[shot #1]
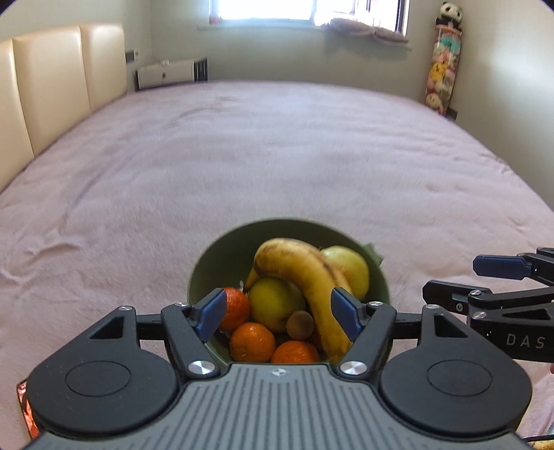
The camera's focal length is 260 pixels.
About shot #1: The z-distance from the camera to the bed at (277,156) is 60.3 cm.
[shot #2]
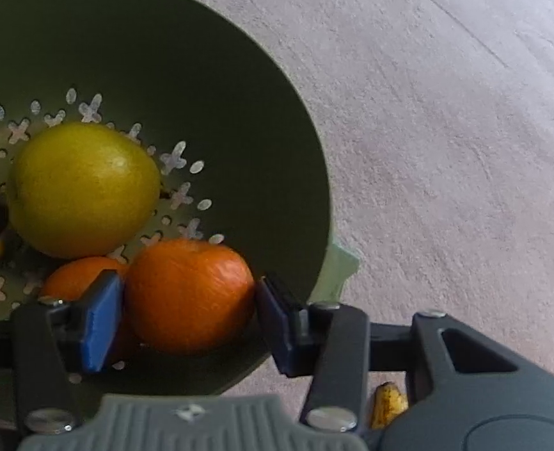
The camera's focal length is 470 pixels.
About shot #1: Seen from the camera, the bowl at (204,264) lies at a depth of 26.6 cm.
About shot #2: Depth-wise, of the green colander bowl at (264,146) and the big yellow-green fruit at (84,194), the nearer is the big yellow-green fruit.
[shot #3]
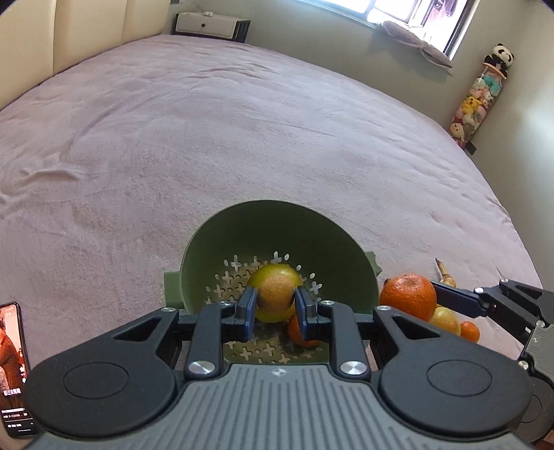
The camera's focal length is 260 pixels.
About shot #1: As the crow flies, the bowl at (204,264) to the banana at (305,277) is 11.1 cm.
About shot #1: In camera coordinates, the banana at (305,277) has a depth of 22.3 cm.
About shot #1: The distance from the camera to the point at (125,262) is 33.9 cm.
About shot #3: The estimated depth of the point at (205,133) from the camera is 49.3 cm.
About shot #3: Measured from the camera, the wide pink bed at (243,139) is 51.6 cm away.
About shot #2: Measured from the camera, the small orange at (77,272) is 17.3 cm away.
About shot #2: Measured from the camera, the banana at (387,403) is 24.0 cm away.
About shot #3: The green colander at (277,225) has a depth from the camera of 31.4 cm.
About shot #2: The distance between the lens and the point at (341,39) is 38.5 cm.
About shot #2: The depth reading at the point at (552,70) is 59.2 cm.
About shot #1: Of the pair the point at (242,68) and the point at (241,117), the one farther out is the point at (242,68).
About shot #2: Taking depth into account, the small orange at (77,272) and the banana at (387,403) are 17.0 cm apart.
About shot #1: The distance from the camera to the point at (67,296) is 28.0 cm.
